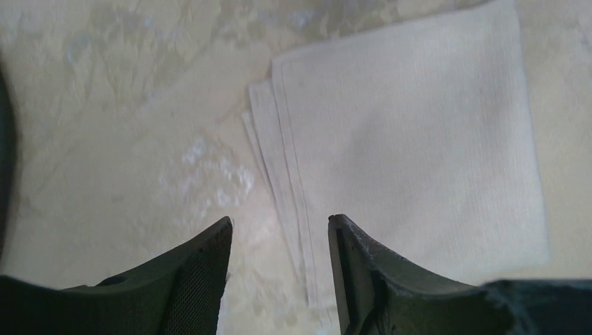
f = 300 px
Q1. Is the cloth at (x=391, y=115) less than 43 centimetres away from the gripper tips or not?
A1. Yes

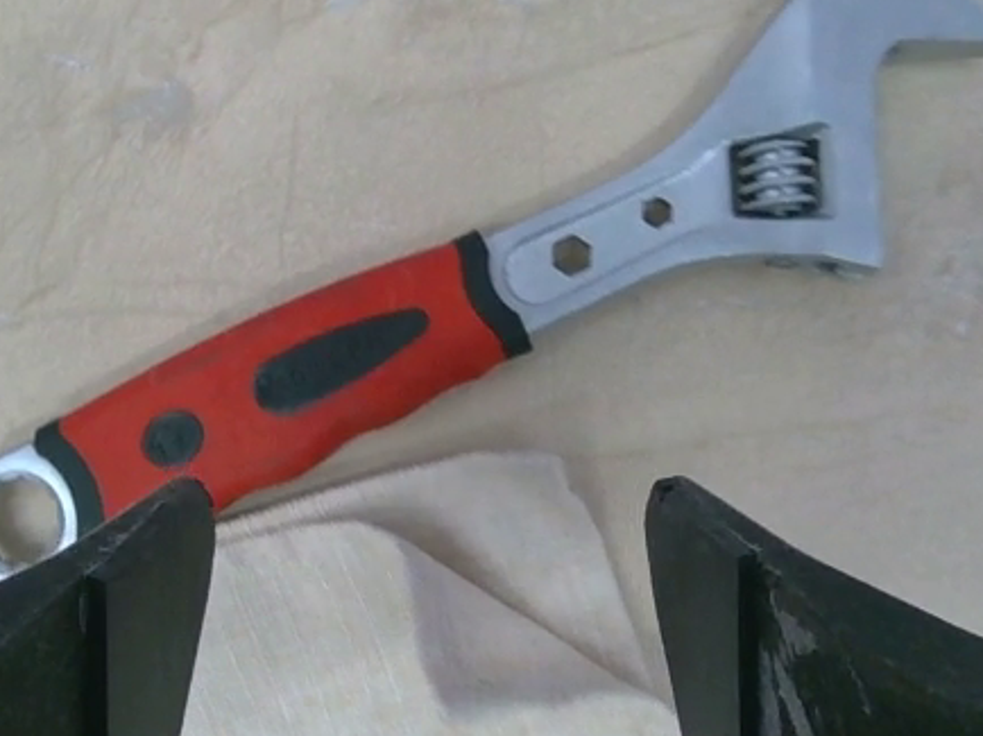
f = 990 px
Q2. Is the wrench less than 23 centimetres away from the gripper tips or not?
A2. Yes

